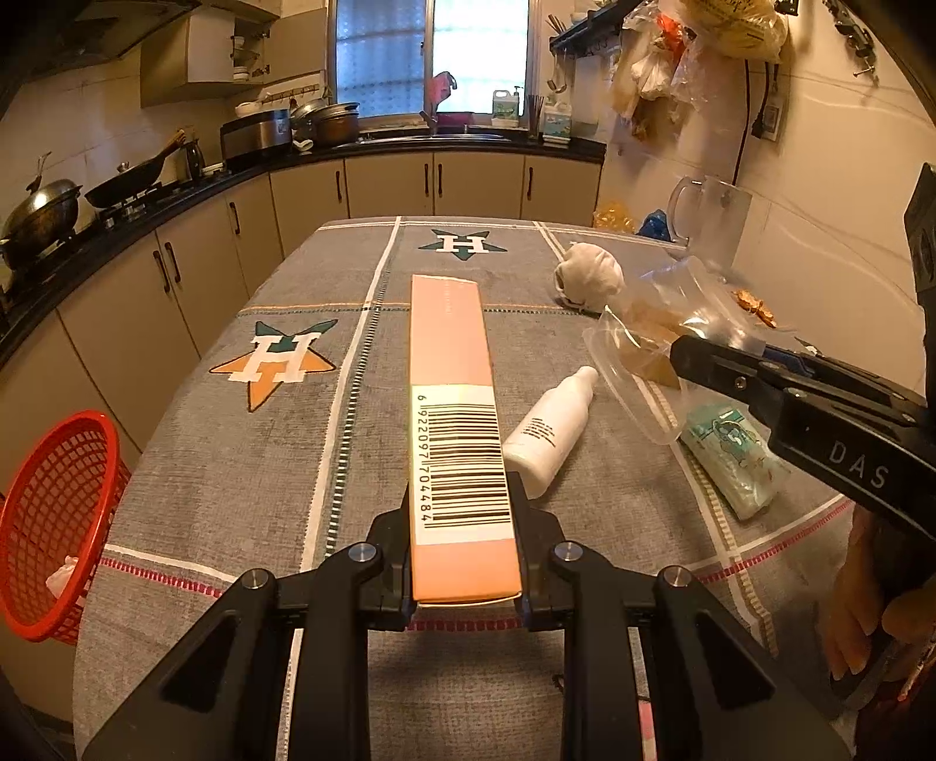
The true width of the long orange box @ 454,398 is 23 mm.
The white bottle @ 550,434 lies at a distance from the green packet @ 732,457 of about 115 mm.
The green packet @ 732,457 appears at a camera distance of 162 mm.
